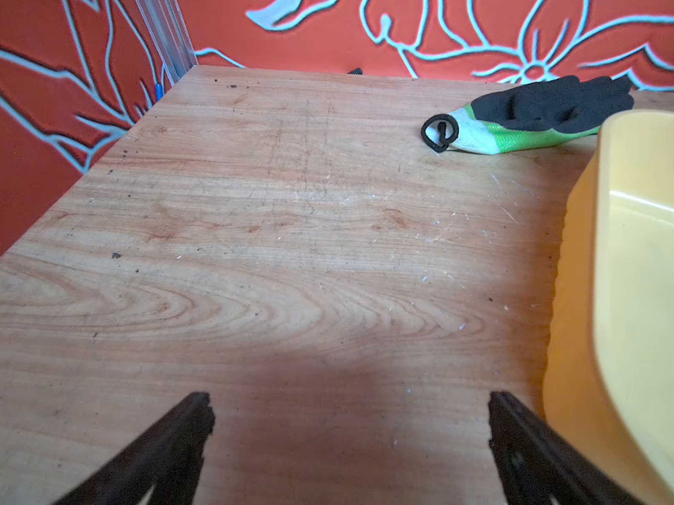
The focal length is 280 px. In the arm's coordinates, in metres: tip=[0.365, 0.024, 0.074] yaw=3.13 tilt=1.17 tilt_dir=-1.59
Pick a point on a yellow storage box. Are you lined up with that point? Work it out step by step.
Yellow storage box: pixel (645, 379)
Where the gripper would land if it went straight down: (342, 438)
Offset right in the image ≈ 0.168 m
Offset up in the image ≈ 0.025 m
Image right, in the arm's axes = (cos(yaw), sin(yaw)) = (cos(3.13), sin(3.13)) = (-1.000, 0.012)
Image up, in the arm's axes = (-sin(yaw), cos(yaw)) = (-0.012, -1.000)
Move = offset right × image right + offset up × image up = 0.168 × (-1.000, 0.012) + 0.025 × (-0.012, -1.000) = (-0.168, -0.023) m
Target = tip + move = (0.365, 0.024) + (-0.168, -0.023) = (0.197, 0.001) m
Distance to move = √((-0.168)² + (-0.023)²) = 0.170 m
Lined up (within 0.02 m)? 0.170 ≥ 0.02, so no
